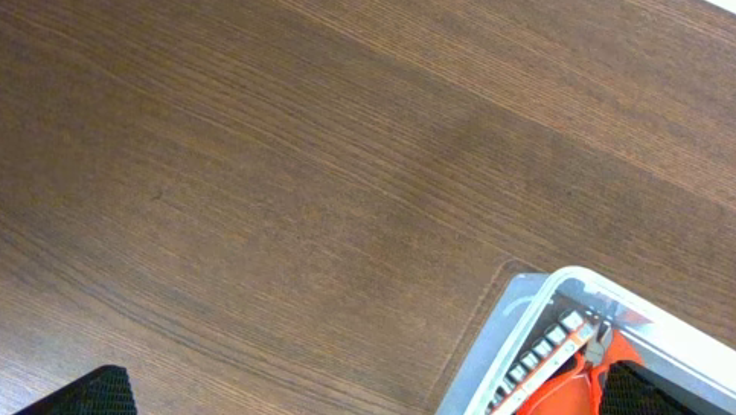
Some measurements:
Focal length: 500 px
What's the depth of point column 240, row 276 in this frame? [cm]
38.0
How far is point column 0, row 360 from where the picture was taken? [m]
0.373
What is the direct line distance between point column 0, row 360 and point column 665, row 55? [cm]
57.3
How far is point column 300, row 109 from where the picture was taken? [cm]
38.9
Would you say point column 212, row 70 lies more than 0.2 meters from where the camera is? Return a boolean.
true
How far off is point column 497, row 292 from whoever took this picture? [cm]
38.2
